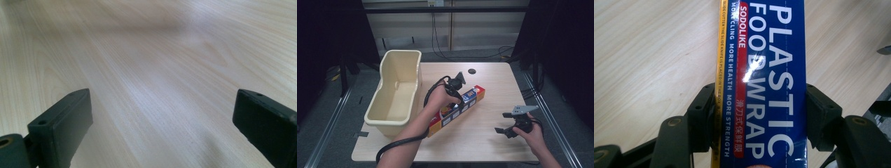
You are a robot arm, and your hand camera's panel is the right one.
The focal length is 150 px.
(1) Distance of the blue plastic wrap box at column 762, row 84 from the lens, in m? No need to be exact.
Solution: Roughly 0.09 meters from the viewpoint.
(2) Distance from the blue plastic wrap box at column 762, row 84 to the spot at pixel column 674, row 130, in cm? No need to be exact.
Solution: Around 5 centimeters, point to point.
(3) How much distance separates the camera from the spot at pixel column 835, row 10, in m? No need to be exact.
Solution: Roughly 0.23 meters.
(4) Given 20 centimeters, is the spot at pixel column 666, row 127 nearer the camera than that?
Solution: Yes
